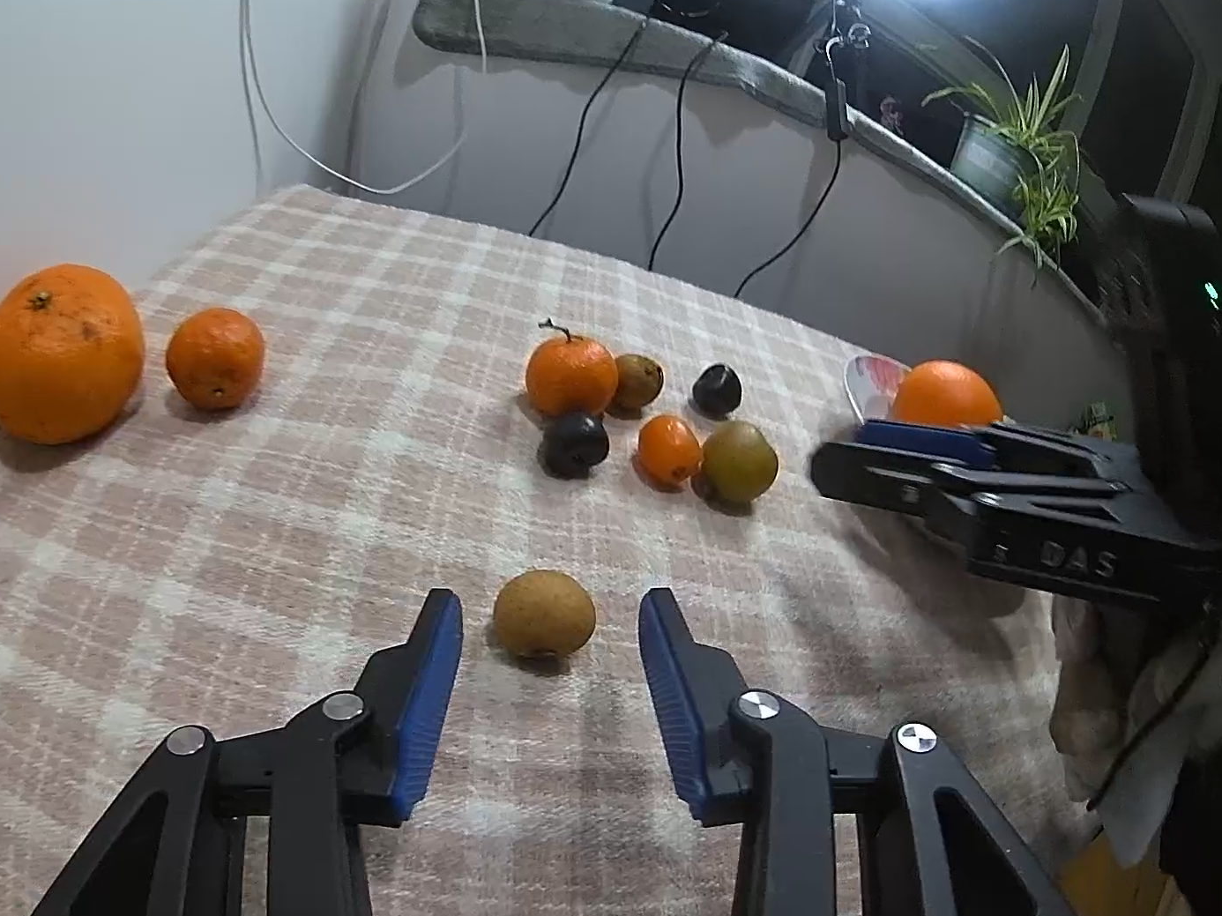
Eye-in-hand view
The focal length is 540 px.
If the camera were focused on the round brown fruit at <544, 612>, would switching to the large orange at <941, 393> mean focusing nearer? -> no
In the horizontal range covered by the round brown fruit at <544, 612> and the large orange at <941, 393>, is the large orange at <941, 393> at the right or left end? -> right
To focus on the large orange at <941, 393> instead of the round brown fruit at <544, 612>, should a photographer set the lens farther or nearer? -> farther
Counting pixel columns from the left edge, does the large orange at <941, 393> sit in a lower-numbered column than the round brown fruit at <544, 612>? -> no
